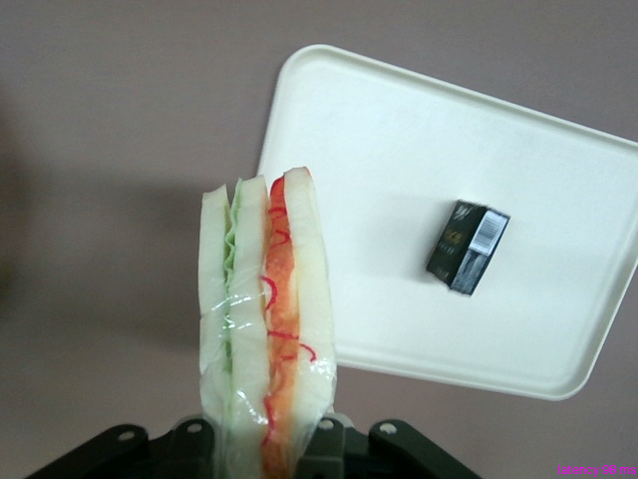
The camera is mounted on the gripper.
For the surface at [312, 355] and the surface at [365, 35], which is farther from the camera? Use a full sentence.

Out of the surface at [312, 355] and the surface at [365, 35], the one further from the camera is the surface at [365, 35].

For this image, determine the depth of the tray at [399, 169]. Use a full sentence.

The estimated depth of the tray at [399, 169] from the camera is 34.5 cm.

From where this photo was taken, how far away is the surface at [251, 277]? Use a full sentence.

Seen from the camera, the surface at [251, 277] lies at a depth of 13.4 cm.

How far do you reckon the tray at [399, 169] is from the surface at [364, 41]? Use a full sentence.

The estimated distance from the surface at [364, 41] to the tray at [399, 169] is 11.0 cm.

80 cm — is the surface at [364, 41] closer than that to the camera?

yes

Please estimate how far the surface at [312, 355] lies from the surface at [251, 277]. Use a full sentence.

Going straight from the surface at [312, 355] to the surface at [251, 277] covers 3.4 cm.

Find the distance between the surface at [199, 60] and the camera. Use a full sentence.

The surface at [199, 60] has a depth from the camera of 31.0 cm.

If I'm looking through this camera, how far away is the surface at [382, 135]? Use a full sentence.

The distance from the camera to the surface at [382, 135] is 33.7 cm.

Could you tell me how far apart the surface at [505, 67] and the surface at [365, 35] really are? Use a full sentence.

distance from the surface at [505, 67] to the surface at [365, 35] is roughly 12.9 cm

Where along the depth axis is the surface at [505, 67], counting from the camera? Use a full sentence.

Measured from the camera, the surface at [505, 67] is 33.8 cm away.

